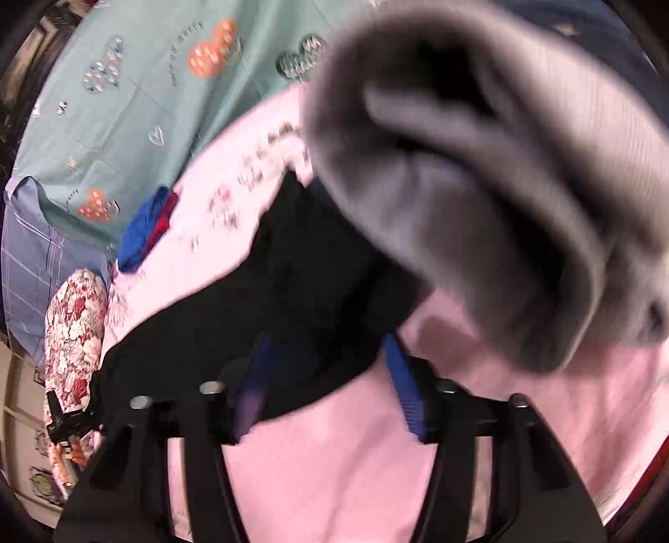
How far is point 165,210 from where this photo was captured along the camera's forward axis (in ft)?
1.635

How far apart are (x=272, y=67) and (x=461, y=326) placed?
67.3cm

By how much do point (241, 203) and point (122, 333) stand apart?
17.76 inches

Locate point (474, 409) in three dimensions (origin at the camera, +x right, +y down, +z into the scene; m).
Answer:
(0.044, 0.042, 0.061)

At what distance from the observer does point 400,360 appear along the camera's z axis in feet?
0.311

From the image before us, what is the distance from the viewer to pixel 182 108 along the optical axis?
0.457m

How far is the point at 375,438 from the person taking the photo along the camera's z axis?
12.7cm

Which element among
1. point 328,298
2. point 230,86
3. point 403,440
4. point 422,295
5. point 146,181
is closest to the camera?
point 403,440

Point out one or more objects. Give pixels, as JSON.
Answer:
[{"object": "blurry grey garment", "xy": [481, 188]}]

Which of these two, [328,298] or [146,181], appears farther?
[146,181]

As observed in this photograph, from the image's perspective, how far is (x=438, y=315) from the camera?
0.480 feet

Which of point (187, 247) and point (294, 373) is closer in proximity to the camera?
point (294, 373)

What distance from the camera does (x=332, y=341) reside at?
6.88 inches

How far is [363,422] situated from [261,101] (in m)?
0.680

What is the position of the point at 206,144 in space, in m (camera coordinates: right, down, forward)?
(-0.321, -0.330, 0.545)

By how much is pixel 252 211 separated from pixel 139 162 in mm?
499

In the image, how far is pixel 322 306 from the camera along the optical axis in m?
0.187

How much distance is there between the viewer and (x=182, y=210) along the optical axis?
488 mm
